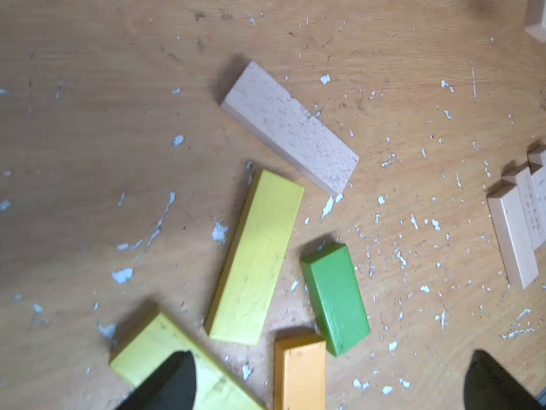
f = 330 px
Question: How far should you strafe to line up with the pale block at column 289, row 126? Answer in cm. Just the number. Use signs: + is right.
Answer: -1.9

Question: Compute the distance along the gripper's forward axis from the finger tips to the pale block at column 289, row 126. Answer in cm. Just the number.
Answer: 12.8

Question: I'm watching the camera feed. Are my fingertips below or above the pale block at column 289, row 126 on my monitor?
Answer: below

